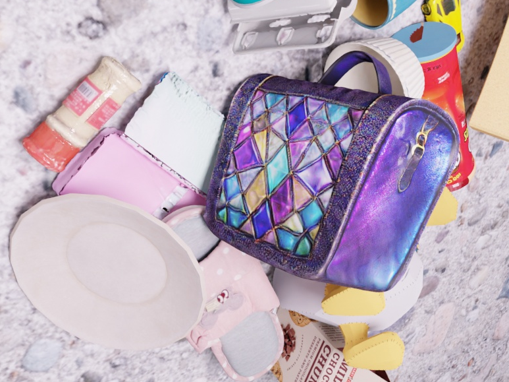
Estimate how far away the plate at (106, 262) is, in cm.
57.5
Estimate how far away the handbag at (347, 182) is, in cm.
59.5
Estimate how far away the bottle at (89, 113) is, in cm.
53.0
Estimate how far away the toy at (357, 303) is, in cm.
74.4
